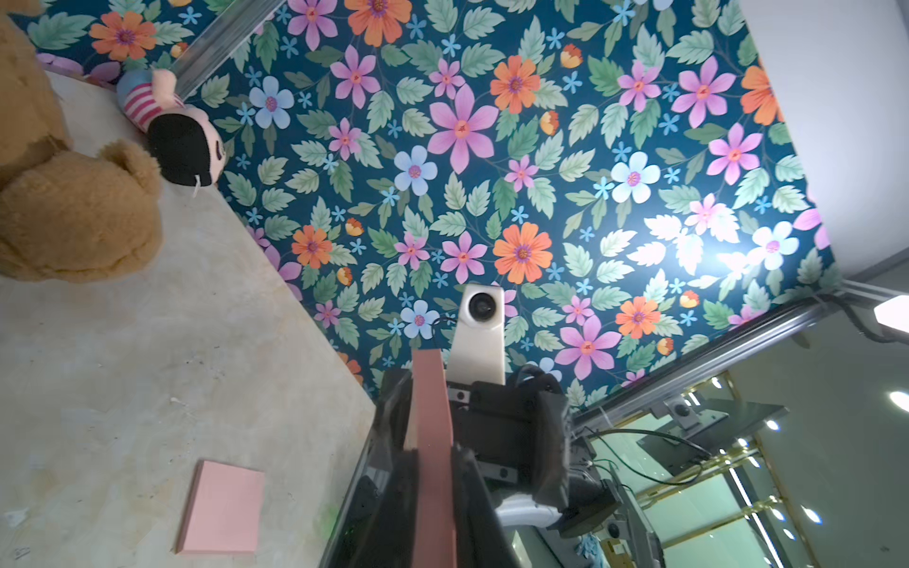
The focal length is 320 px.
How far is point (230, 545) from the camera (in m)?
0.34
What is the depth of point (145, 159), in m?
0.34
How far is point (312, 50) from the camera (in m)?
0.59
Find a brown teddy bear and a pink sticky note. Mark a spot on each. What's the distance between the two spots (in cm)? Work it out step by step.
Brown teddy bear: at (80, 217), depth ≈ 28.1 cm
Pink sticky note: at (225, 498), depth ≈ 36.0 cm
Gap in the image plane ≈ 29.3 cm
Depth gap = 36.0 - 28.1 = 7.9 cm
Total distance = sqrt(gap in the image plane^2 + depth gap^2) = sqrt(29.3^2 + 7.9^2) = 30.3 cm
